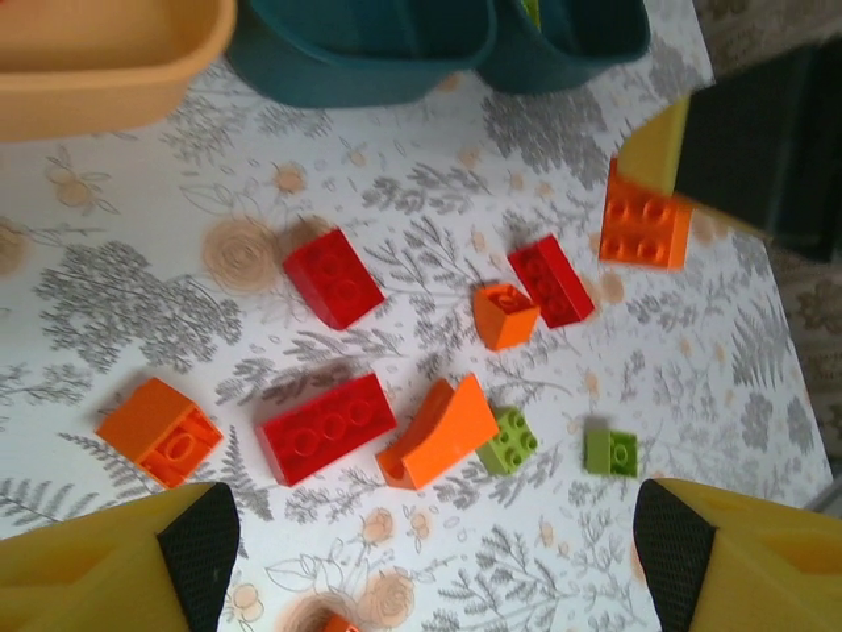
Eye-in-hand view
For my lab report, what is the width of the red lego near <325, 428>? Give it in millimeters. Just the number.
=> 31
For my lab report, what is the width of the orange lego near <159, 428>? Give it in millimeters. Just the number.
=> 41
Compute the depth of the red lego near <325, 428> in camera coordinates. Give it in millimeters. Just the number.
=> 251
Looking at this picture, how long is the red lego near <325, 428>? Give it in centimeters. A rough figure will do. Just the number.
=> 6
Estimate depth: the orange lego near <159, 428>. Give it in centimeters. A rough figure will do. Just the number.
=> 21
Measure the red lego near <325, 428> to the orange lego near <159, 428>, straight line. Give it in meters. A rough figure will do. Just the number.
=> 0.07
